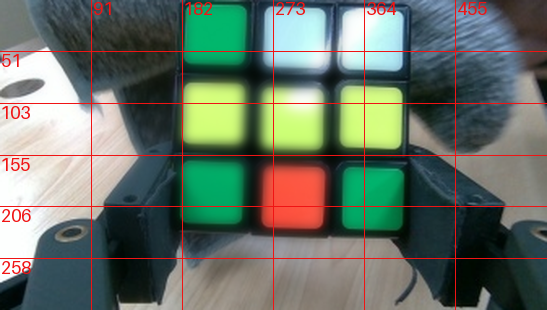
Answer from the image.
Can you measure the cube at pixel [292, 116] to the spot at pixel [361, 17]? 29 mm
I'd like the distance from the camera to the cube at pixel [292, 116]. 88 mm
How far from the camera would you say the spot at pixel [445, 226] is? 75 mm
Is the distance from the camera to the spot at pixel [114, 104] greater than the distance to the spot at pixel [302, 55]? yes
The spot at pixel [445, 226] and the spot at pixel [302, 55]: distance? 50 mm
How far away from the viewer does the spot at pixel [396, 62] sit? 88 mm
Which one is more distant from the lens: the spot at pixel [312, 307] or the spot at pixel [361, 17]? the spot at pixel [312, 307]
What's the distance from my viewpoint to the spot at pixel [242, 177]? 87 mm
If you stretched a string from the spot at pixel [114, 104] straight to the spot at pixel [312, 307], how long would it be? 279 mm
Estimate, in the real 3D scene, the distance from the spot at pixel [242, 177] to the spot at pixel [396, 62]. 47 mm
